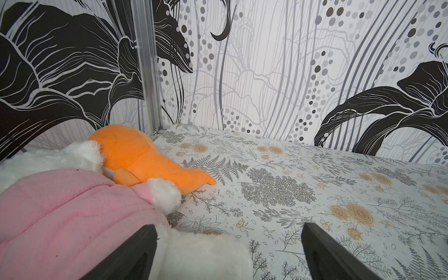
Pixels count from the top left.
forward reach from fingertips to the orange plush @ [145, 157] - 0.15 meters
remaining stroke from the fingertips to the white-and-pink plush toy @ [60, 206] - 0.03 meters
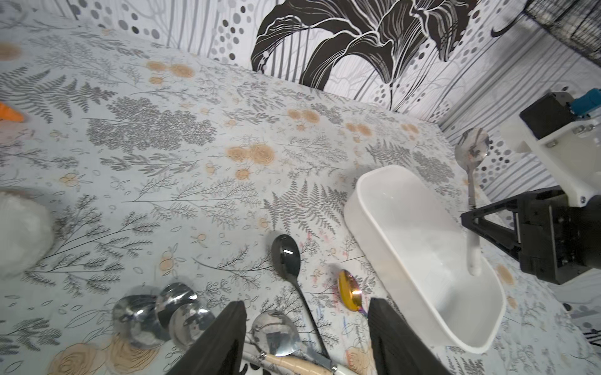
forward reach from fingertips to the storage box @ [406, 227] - 0.25 meters
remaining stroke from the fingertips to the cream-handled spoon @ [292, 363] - 0.05 meters
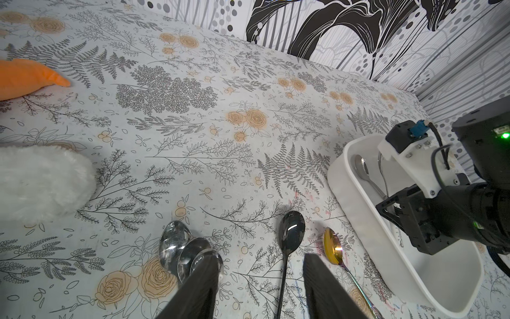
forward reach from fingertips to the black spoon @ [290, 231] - 0.11 meters
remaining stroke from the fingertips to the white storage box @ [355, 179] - 0.16 meters
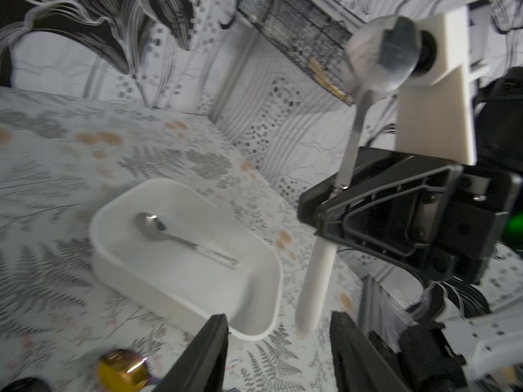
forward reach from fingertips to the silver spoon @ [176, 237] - 0.22 meters
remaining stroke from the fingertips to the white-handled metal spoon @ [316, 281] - 0.03 meters
